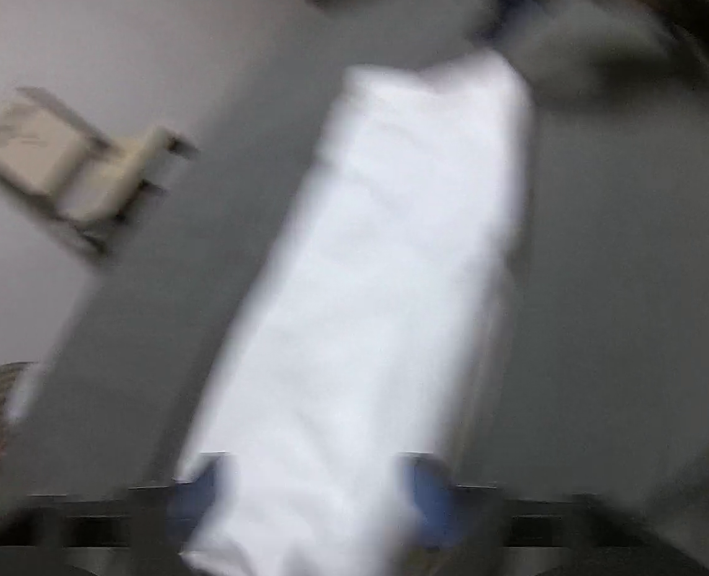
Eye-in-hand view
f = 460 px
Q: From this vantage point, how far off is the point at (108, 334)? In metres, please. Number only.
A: 0.52
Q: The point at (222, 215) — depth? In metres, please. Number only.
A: 0.54
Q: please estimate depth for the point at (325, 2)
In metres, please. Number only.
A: 2.43
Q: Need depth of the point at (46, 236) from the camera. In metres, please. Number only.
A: 1.41
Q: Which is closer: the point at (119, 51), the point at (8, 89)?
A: point at (8, 89)
